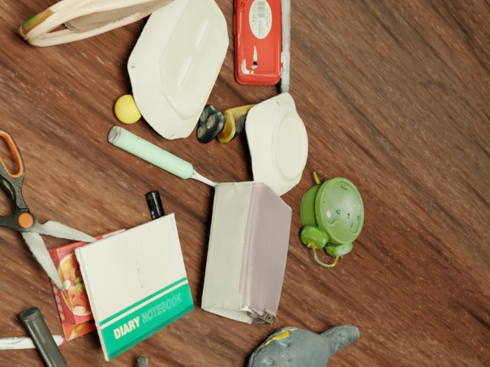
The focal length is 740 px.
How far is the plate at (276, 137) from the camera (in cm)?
122.2
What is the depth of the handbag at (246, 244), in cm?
114.3
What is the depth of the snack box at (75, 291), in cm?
100.2
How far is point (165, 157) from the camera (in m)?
1.098
